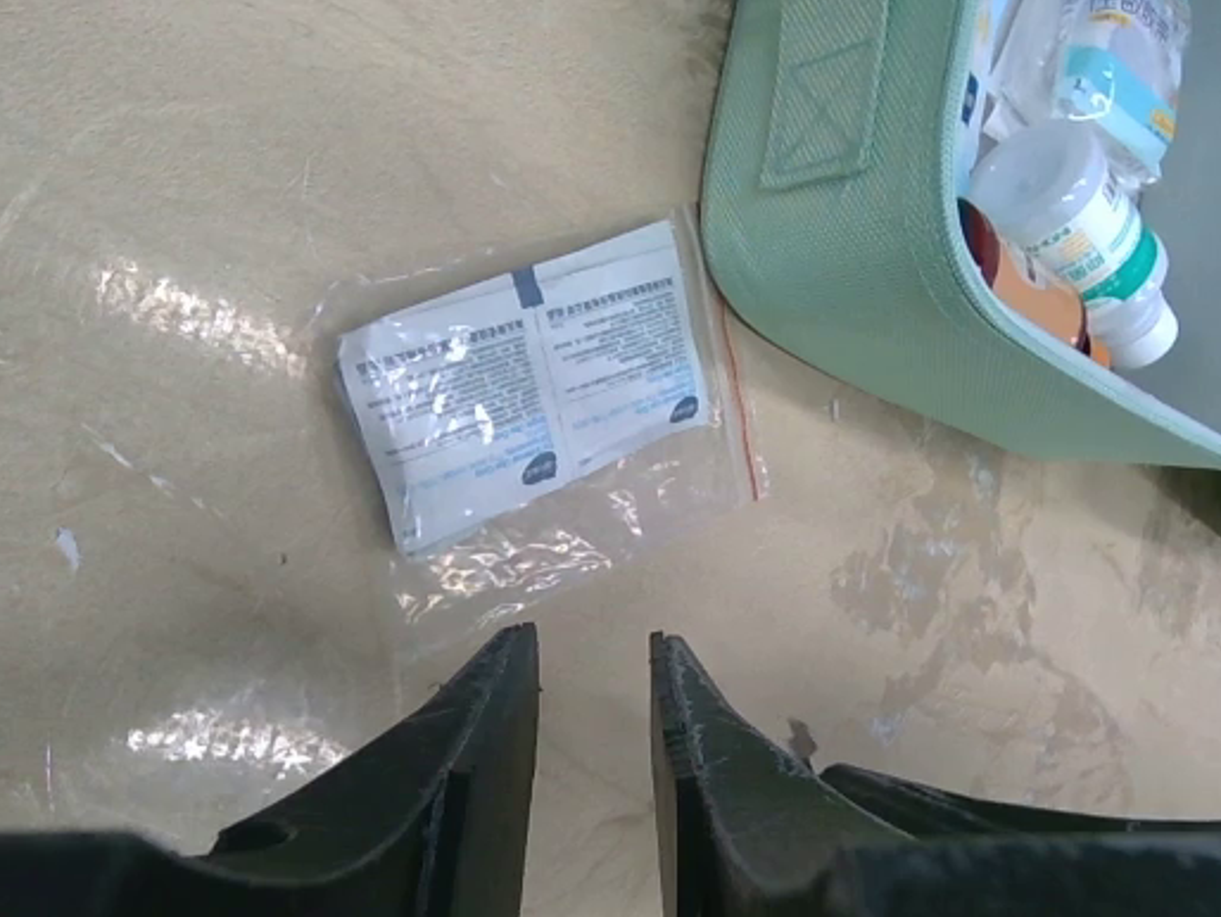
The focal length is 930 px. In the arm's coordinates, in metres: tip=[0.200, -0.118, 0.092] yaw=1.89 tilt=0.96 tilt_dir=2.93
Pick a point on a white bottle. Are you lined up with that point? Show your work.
White bottle: at (1046, 191)
Where the gripper would land if lowered vertically: (393, 584)
Error right in the picture ≈ 0.197 m
Error up in the picture ≈ 0.114 m
Picture right, in the arm's axes = (cos(yaw), sin(yaw)) = (cos(1.89), sin(1.89)) = (-0.314, 0.949)
Picture up, in the arm's axes = (-sin(yaw), cos(yaw)) = (-0.949, -0.314)
Move = error right × picture right + error up × picture up = 0.197 × (-0.314, 0.949) + 0.114 × (-0.949, -0.314) = (-0.170, 0.151) m
Goal = tip + move = (0.200, -0.118) + (-0.170, 0.151) = (0.030, 0.033) m
Length of the move = √((-0.170)² + 0.151²) = 0.227 m
Lined up (within 0.02 m)? 0.227 ≥ 0.02, so no
